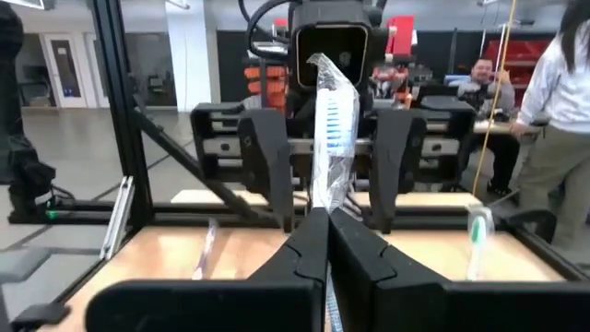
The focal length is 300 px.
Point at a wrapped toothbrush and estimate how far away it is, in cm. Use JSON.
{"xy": [331, 121], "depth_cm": 12.6}
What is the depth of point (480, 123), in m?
2.026
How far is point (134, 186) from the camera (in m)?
0.564
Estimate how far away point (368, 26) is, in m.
0.177
